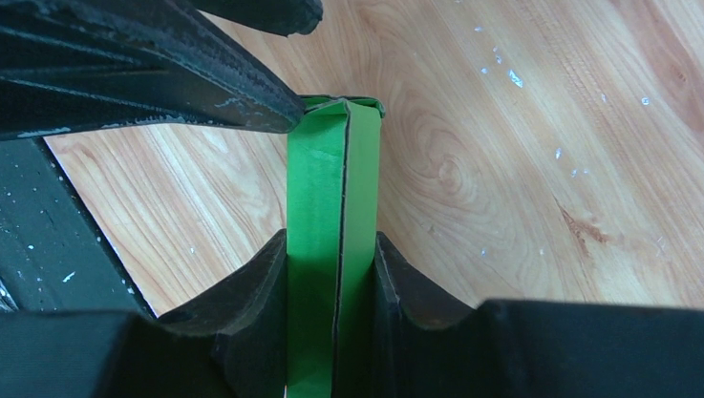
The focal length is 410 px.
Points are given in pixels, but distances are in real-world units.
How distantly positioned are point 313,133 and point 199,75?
35mm

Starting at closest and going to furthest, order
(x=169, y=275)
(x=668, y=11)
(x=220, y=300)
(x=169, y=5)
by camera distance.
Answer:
(x=169, y=5) → (x=220, y=300) → (x=668, y=11) → (x=169, y=275)

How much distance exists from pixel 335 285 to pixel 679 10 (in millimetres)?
184

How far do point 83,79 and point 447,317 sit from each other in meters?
0.077

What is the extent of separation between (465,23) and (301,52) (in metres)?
0.074

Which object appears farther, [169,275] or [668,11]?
[169,275]

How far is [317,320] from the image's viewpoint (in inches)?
4.04

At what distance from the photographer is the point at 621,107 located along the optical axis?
179 mm

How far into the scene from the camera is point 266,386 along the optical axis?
0.081m

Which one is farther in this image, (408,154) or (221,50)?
(408,154)

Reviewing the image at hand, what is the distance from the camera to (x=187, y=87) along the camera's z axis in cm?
7.4

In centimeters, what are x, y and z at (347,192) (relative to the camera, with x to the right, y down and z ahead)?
(-0.1, -0.2, 9.8)

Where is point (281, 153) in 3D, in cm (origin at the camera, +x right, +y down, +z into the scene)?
(-3.4, -2.2, 19.4)

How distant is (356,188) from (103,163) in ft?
0.542

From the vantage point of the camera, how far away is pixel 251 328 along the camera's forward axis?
0.066 metres

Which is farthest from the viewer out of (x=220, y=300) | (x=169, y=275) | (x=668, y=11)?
(x=169, y=275)

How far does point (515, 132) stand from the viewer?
18.4 centimetres

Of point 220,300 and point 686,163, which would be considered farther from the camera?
point 686,163

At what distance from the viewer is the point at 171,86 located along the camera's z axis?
7.3 cm

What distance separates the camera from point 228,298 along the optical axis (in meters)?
0.084

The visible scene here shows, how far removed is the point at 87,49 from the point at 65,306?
0.676 feet

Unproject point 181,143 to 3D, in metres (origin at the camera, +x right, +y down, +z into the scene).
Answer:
(-0.084, -0.027, 0.198)

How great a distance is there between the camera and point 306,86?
0.621 feet
